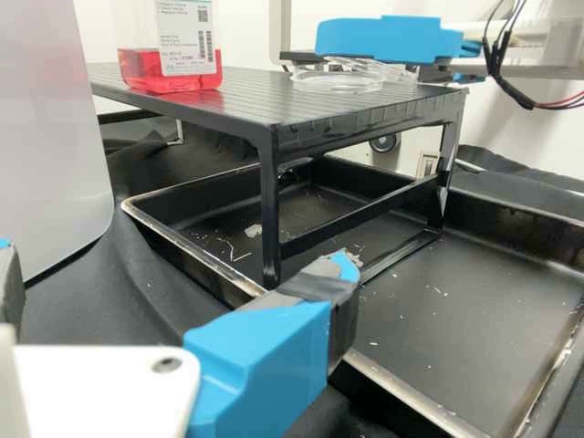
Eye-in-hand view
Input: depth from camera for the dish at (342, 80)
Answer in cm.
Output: around 35 cm
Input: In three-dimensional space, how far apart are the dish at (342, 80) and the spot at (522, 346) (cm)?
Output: around 24 cm
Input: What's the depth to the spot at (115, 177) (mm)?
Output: around 512 mm
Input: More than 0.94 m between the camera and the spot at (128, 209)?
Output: no
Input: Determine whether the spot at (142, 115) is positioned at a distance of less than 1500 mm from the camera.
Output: yes
